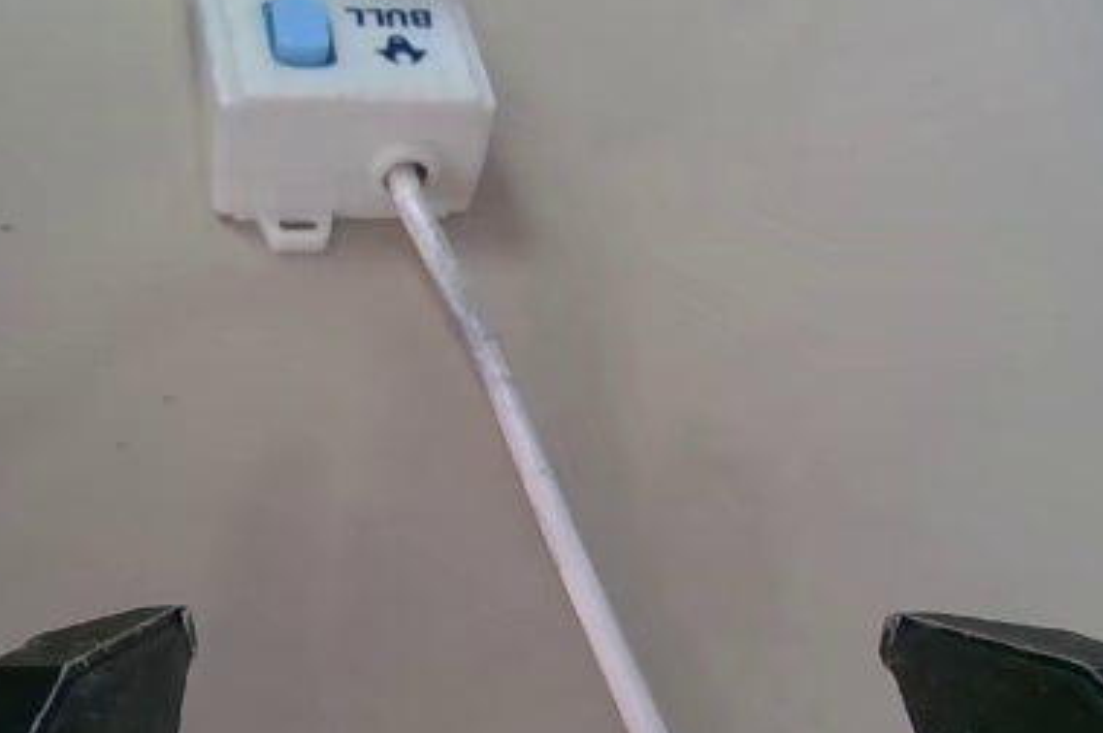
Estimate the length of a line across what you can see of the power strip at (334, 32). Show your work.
Real span ≈ 5.7 cm
Opposite edges: (199, 51), (464, 14)
Span in pixels = √((464 − 199)² + (51 − 14)²) = 268 px
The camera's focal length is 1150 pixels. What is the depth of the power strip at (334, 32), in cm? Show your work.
Distance = focal length × real span ÷ span in pixels = 1150 × 5.7 ÷ 268 = 24.5 cm
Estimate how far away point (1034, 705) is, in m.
0.079
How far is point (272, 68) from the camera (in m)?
0.222
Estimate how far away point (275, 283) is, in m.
0.249
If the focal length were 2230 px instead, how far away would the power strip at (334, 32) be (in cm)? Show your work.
Distance = focal length × real span ÷ span in pixels = 2230 × 5.7 ÷ 268 = 47.4 cm
